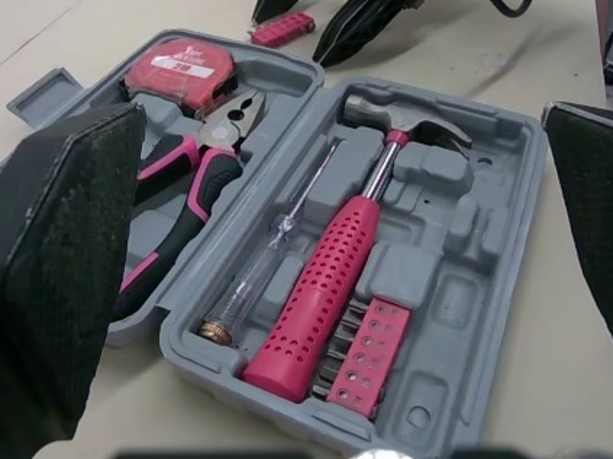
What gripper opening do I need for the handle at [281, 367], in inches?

around 0.8in

